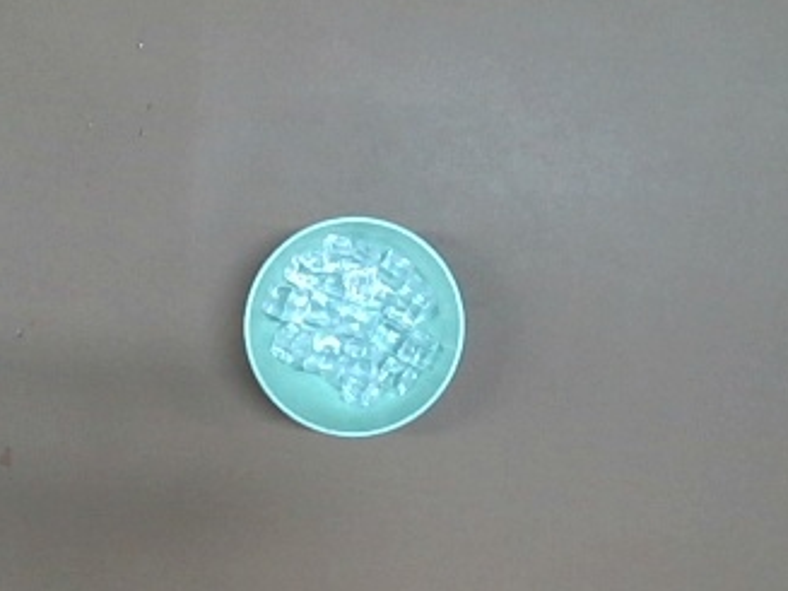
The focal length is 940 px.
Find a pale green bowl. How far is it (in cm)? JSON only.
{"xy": [300, 391], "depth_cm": 59.4}
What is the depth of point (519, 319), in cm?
62.1
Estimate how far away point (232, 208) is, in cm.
60.3
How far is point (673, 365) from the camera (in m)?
0.630
